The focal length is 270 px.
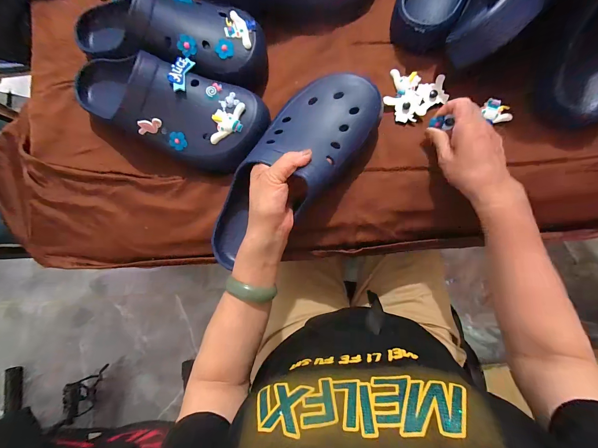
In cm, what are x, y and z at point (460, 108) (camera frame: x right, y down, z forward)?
(19.3, -13.7, 33.3)

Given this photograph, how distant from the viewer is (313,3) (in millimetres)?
402

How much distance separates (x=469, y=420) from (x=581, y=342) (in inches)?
7.21

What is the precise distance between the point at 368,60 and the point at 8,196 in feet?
2.166

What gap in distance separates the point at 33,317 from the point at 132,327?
471 millimetres

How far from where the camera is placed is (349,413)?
223 millimetres

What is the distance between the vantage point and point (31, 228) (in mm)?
474

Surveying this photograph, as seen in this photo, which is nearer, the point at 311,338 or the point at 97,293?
the point at 311,338

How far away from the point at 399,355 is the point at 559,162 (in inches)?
13.05

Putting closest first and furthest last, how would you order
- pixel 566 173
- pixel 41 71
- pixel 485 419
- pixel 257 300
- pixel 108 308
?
pixel 485 419 → pixel 257 300 → pixel 566 173 → pixel 41 71 → pixel 108 308

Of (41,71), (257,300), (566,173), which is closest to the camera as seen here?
(257,300)

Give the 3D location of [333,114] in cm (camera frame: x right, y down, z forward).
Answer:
(4.3, -13.7, 34.6)

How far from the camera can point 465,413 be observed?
0.209 metres

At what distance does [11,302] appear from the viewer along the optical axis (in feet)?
3.826

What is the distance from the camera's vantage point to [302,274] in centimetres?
48.7

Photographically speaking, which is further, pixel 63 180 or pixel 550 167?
pixel 63 180

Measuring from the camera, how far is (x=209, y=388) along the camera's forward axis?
12.37 inches

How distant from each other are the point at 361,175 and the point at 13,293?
62.88 inches

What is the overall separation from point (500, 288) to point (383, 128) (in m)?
0.256

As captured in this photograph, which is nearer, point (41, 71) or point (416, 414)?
point (416, 414)

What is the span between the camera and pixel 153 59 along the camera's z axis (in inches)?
13.79

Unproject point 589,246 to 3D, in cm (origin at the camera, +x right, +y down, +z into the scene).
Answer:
(100.1, 7.9, 96.0)

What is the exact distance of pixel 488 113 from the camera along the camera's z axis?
382mm
